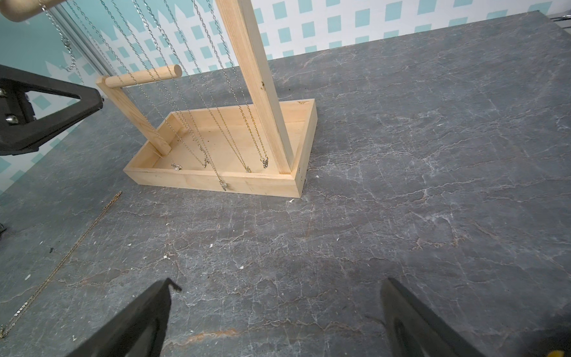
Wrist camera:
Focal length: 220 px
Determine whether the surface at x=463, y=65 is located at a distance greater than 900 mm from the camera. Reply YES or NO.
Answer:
NO
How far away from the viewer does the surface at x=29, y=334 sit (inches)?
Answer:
9.9 in
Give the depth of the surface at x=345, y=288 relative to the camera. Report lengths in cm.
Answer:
21.0 cm
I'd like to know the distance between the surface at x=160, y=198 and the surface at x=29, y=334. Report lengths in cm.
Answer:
20.7 cm
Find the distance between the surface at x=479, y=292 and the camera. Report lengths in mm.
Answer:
187 mm
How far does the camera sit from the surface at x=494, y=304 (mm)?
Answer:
181 mm
